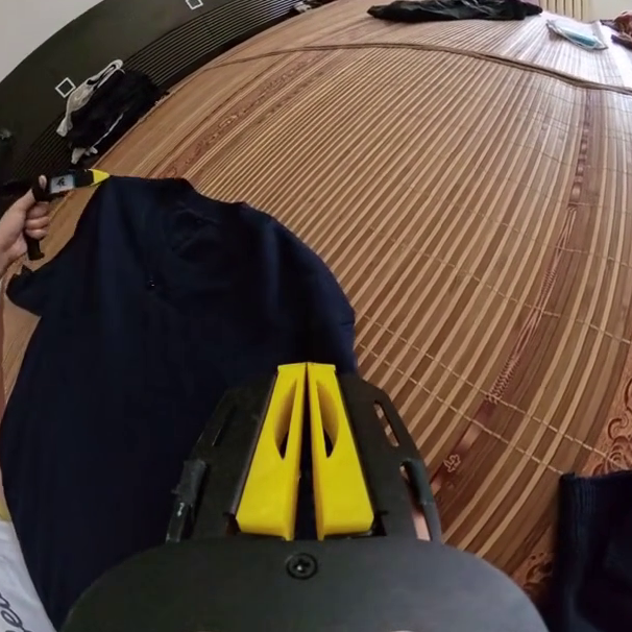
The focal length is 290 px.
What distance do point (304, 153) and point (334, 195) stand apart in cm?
11.7

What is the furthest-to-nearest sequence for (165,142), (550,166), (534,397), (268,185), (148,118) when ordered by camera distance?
1. (148,118)
2. (165,142)
3. (268,185)
4. (550,166)
5. (534,397)

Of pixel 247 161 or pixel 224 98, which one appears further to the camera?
pixel 224 98

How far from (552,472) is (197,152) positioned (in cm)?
69.7

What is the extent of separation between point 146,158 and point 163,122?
0.228 meters

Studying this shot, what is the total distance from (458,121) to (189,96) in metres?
0.894

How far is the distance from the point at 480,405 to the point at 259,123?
1.852 ft

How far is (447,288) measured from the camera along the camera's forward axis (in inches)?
9.25

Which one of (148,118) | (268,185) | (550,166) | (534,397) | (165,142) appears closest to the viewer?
(534,397)

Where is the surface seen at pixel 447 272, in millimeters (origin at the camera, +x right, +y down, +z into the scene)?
(115, -39, 241)

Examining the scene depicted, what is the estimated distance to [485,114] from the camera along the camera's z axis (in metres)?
0.319

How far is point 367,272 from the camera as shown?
268 millimetres

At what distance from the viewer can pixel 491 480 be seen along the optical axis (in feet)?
0.516

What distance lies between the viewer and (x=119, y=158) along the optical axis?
737 mm

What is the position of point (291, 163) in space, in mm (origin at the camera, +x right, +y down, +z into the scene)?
(-34, -217, 387)

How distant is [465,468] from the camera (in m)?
0.168

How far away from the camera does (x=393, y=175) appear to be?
312 millimetres

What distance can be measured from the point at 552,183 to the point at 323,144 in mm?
299

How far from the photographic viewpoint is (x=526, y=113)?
11.73 inches

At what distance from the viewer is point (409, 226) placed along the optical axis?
27.5 centimetres

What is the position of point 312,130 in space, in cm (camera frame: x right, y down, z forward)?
(-0.4, -29.0, 41.1)

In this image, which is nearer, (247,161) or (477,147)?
(477,147)

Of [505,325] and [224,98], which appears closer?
[505,325]
